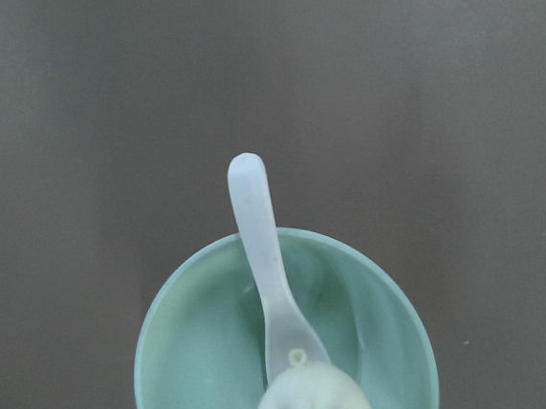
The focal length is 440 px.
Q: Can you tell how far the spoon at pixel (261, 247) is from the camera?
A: Roughly 22 cm from the viewpoint.
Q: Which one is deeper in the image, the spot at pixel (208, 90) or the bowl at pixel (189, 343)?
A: I think the spot at pixel (208, 90).
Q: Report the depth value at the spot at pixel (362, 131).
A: The spot at pixel (362, 131) sits about 25 cm away.
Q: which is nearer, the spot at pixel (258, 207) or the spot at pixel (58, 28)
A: That would be the spot at pixel (258, 207).
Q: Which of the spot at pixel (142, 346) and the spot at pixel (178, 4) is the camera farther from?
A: That would be the spot at pixel (178, 4).
